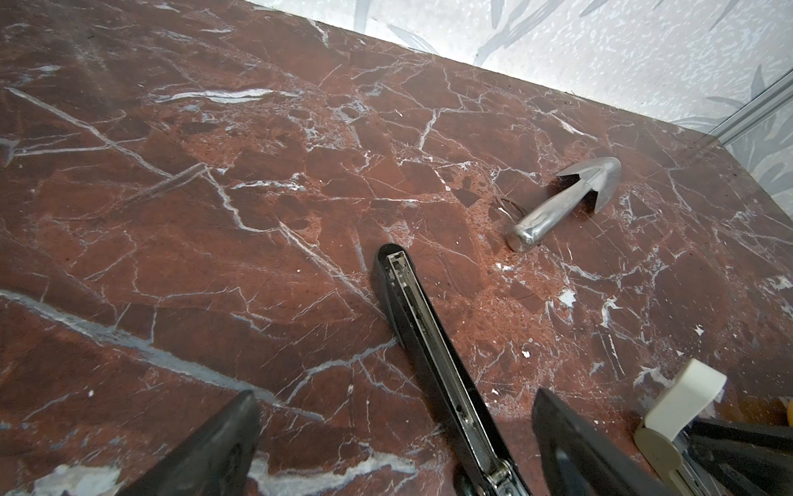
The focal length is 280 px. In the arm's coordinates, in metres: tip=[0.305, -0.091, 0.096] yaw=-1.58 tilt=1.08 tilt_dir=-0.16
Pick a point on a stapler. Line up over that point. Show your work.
Stapler: pixel (433, 356)
Going straight down, the gripper lands at: (353, 426)
Gap right in the picture ≈ 0.043 m
Gap up in the picture ≈ 0.032 m
Picture right, in the arm's axes = (cos(yaw), sin(yaw)) = (cos(-1.58), sin(-1.58)) = (-0.009, -1.000)
Picture up, in the arm's axes = (-sin(yaw), cos(yaw)) = (1.000, -0.009)
Move = gap right × picture right + gap up × picture up = 0.043 × (-0.009, -1.000) + 0.032 × (1.000, -0.009) = (0.032, -0.043) m
Goal = tip + move = (0.305, -0.091) + (0.032, -0.043) = (0.337, -0.134) m
Distance to move = √(0.032² + (-0.043)²) = 0.054 m
Lined up already (within 0.02 m)? 0.054 ≥ 0.02, so no
